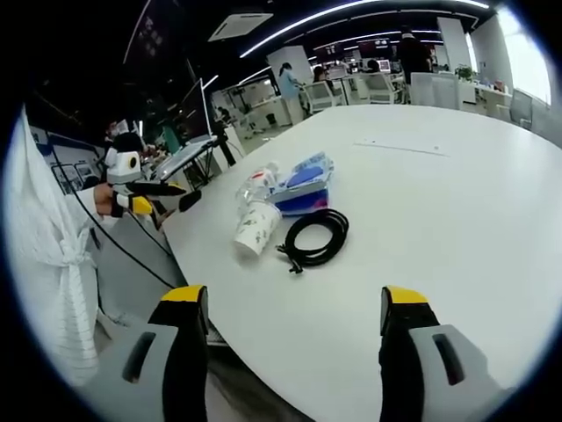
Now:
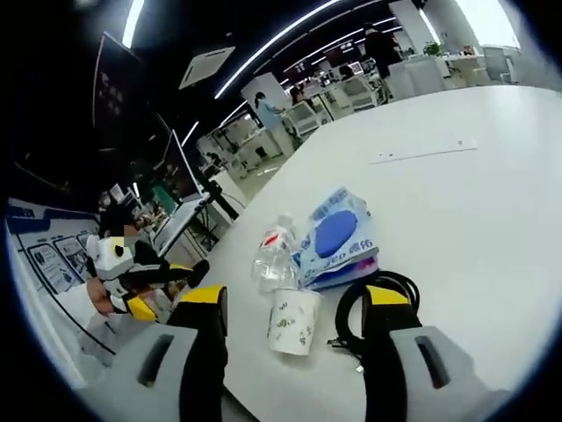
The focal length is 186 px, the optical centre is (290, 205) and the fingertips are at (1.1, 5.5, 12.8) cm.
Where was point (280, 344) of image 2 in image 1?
[241, 236]
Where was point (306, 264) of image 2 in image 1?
[276, 191]
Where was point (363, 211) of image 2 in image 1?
[327, 166]
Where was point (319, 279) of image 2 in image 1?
[281, 204]
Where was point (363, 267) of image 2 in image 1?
[318, 206]
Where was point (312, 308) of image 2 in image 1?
[271, 219]
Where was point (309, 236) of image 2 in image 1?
[286, 180]
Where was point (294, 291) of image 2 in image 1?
[262, 203]
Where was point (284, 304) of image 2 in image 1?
[253, 210]
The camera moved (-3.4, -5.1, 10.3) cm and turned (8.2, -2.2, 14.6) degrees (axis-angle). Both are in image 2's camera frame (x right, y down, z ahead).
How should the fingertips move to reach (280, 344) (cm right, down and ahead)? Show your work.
Same point in image 1: (241, 236)
Lens distortion: too large to triangulate
Depth ≈ 16.5 cm
Right of the camera ≈ -1.2 cm
Down from the camera ≈ 15.5 cm
From the fingertips = (right, down, depth) - fingertips = (-1.2, 15.5, 16.5) - (1.1, 5.5, 12.8) = (-2.3, 10.0, 3.7) cm
Would the fingertips close on that exact spot? no
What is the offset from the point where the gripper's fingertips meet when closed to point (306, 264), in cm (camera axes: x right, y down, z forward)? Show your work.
Same point in image 1: (276, 191)
Lens distortion: small
Corrected for the turn = (276, 191) rotated by (-8.2, 2.2, -14.6) degrees = (283, 220)
Parallax in y = 220 - 264 = -44 px
Pixels from centre = 220 - 205 = 15 px
Depth = (focal length * move down - pixels from centre * move ahead) / parallax = (186 * (-5.1) - 15 * 10.3) / (-44) = (-948.6 - 154.5) / (-44) = -1103.1 / (-44) = 25.1 cm
Right of the camera ≈ 2.1 cm
Down from the camera ≈ 8.2 cm
From the fingertips = (right, down, depth) - fingertips = (2.1, 8.2, 25.1) - (1.1, 5.5, 12.8) = (1.0, 2.7, 12.3) cm
Would the fingertips close on that exact spot? no
